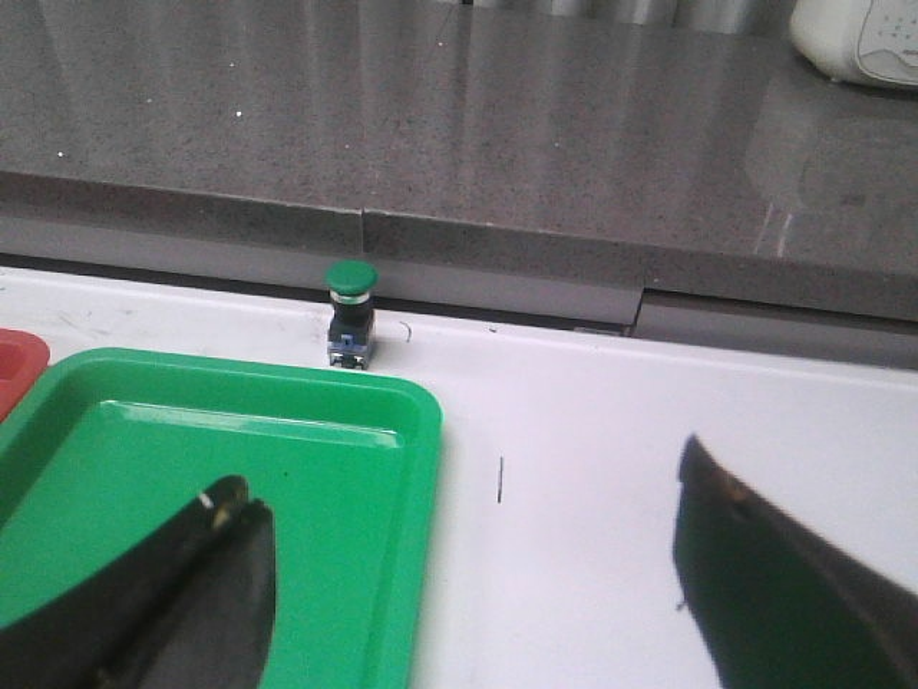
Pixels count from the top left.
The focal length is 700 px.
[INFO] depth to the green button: 19.6 inches.
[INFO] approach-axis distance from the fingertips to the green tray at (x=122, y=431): 12.3 inches.
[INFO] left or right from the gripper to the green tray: Left.
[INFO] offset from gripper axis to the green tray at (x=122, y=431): 8.8 inches to the left, 6.1 inches down.
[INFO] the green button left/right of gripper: Left.
